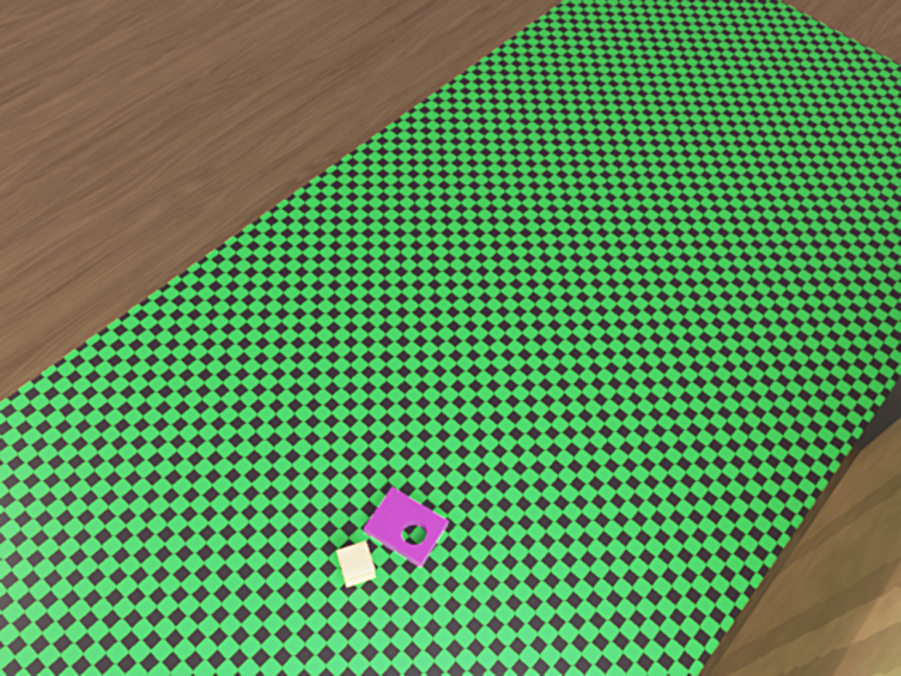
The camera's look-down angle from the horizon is 58 deg.
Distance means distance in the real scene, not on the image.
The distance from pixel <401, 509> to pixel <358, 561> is 90 millimeters.
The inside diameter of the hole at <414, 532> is 32 millimeters.
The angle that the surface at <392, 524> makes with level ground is 0 deg.
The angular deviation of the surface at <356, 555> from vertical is 90 deg.
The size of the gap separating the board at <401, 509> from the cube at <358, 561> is 17 millimeters.
